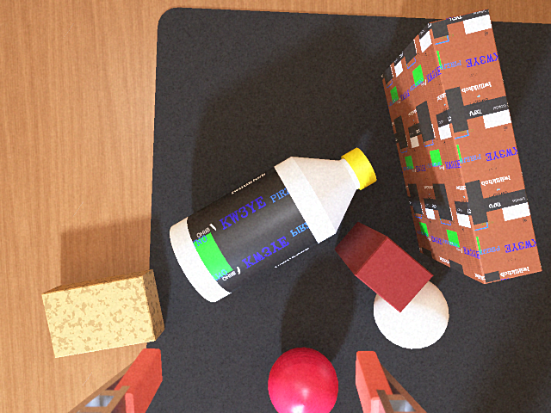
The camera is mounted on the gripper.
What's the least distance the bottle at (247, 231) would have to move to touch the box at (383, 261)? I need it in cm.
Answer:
1.5 cm
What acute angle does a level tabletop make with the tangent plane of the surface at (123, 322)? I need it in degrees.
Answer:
0°
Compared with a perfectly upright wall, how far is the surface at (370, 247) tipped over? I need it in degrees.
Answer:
0°
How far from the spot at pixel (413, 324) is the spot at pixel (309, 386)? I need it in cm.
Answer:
9.0 cm
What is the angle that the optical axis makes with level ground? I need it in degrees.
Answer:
87°
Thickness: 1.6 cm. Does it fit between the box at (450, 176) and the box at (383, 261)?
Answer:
yep
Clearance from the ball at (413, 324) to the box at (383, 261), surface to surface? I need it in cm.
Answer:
0.7 cm
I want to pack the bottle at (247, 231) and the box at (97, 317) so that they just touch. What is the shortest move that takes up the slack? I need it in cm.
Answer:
4.5 cm
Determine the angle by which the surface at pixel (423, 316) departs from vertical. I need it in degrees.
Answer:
80°
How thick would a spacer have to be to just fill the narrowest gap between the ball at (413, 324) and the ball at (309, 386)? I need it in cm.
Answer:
4.8 cm
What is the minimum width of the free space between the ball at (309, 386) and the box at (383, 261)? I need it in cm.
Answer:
7.2 cm
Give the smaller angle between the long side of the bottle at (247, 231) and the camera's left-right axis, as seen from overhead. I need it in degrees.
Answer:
30°
